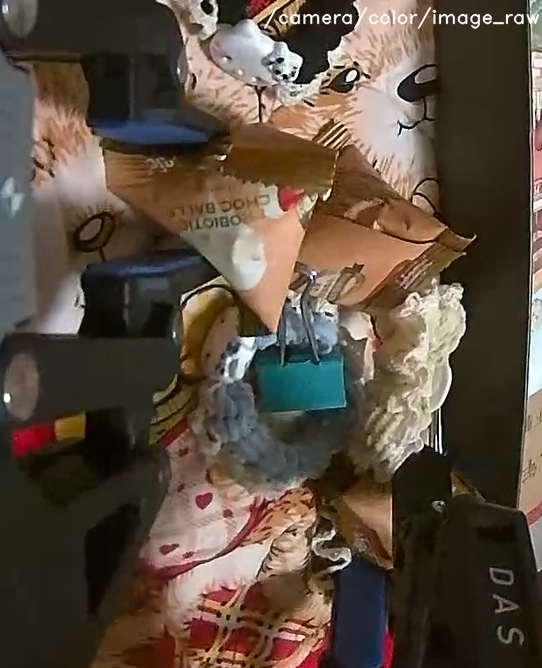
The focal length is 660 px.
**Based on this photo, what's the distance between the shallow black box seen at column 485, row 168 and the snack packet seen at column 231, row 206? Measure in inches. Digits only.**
4.6

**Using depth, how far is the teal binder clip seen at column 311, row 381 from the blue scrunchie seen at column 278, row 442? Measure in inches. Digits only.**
0.9

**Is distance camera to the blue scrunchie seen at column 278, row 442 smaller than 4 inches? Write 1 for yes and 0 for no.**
0

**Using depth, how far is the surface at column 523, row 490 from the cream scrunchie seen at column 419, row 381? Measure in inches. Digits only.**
6.1

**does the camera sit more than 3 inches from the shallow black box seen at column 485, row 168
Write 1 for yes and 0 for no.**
1

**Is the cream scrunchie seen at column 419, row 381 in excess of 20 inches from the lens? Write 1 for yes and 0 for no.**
0

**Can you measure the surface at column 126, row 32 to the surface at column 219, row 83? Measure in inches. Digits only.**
3.7

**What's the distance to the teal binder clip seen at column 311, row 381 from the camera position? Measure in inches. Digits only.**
7.7

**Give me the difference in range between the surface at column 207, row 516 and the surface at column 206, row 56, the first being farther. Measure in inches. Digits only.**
1.6

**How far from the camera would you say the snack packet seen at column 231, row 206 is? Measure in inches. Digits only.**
5.2

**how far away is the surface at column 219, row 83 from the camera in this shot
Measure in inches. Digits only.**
6.7

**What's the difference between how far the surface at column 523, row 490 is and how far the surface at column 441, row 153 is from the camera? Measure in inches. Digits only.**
3.5

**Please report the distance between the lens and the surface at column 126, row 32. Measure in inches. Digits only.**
3.2

